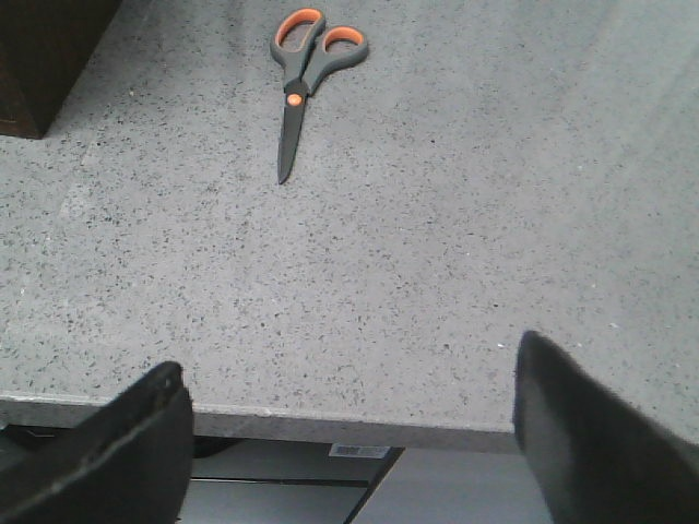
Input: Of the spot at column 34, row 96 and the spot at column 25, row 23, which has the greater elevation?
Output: The spot at column 25, row 23
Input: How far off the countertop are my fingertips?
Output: 0.157 m
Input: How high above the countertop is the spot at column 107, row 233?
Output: 0.000 m
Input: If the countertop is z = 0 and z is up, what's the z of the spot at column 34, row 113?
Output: 0.020 m
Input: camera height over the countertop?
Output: 0.268 m
